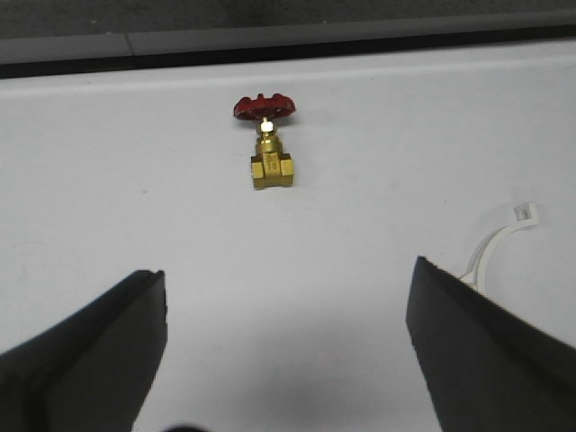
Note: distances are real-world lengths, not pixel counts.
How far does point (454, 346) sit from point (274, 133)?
29.2cm

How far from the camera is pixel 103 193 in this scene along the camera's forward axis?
36.8 cm

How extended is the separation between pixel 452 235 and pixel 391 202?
5.7 cm

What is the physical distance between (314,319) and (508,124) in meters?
0.25

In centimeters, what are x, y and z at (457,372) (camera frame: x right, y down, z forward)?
(3.5, 3.7, 9.3)

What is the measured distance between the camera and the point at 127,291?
0.329 feet

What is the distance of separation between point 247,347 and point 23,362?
0.919 feet

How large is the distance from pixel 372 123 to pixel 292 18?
0.12 meters

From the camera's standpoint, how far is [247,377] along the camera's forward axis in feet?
1.08

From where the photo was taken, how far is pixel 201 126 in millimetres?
392

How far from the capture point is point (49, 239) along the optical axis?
35.2 centimetres

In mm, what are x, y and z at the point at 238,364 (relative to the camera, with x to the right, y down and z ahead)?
(-37, 125, 331)

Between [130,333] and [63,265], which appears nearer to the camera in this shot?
[130,333]

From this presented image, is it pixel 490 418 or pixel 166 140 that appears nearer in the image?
pixel 490 418

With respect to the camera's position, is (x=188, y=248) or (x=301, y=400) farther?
(x=188, y=248)

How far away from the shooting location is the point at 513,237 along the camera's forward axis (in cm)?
37.5

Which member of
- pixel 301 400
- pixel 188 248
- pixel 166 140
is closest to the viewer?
pixel 301 400

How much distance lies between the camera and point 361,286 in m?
0.35

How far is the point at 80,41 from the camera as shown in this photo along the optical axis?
14.61 inches

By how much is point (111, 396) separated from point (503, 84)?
0.44 metres

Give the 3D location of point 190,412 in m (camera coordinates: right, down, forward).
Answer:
(-0.071, 0.155, 0.319)

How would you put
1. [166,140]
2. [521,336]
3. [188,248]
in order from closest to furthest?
[521,336] → [188,248] → [166,140]

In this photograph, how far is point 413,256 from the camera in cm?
36.6
